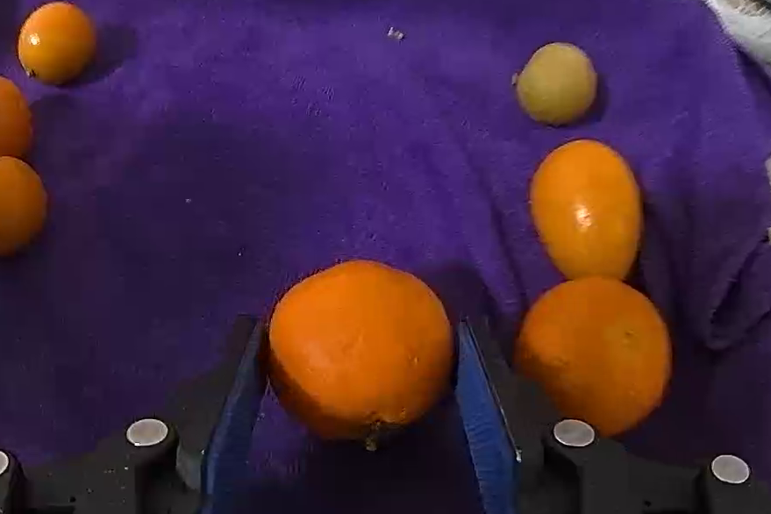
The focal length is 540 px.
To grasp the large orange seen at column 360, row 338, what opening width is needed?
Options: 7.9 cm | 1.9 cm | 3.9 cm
3.9 cm
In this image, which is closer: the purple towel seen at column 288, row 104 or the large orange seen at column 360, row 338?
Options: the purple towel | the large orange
the large orange
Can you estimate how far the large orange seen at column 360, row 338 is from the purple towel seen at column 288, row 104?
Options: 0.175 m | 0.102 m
0.102 m
